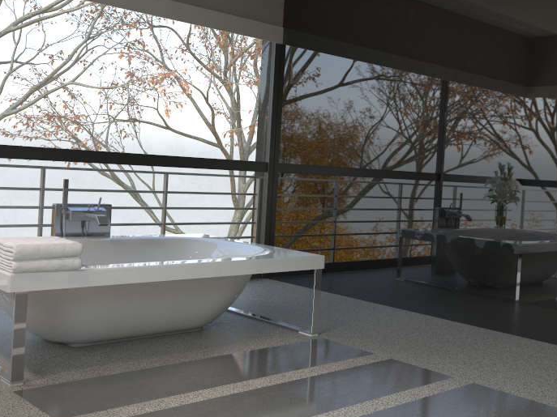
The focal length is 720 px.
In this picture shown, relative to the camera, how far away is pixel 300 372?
3694mm

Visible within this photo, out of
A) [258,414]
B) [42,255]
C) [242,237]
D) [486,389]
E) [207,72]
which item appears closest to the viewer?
[258,414]

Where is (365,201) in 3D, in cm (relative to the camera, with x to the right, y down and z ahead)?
(71, -6, 582)

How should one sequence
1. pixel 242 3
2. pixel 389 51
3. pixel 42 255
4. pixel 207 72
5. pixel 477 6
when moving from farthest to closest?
pixel 207 72, pixel 242 3, pixel 389 51, pixel 477 6, pixel 42 255

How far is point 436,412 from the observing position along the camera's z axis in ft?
10.4

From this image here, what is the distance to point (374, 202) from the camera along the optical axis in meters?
5.74

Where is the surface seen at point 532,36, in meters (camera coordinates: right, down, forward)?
(1.70, -1.15, 4.70)

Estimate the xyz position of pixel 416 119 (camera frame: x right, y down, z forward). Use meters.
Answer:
(1.05, -0.68, 5.43)

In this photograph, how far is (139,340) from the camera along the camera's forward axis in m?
4.21

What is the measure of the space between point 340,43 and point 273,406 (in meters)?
3.69

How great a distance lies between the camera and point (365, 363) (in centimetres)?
393

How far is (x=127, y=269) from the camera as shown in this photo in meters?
3.61

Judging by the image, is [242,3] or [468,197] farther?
[242,3]

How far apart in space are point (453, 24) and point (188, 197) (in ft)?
12.4

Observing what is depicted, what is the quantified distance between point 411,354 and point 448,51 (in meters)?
2.31

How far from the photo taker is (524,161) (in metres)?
4.74

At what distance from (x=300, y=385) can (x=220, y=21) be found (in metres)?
3.66

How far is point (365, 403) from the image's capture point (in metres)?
3.25

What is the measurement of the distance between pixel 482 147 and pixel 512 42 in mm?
750

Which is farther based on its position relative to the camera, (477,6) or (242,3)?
(242,3)

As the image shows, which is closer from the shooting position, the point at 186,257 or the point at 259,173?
the point at 186,257

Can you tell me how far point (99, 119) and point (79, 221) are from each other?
243 cm

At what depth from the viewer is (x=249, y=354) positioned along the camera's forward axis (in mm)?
4011
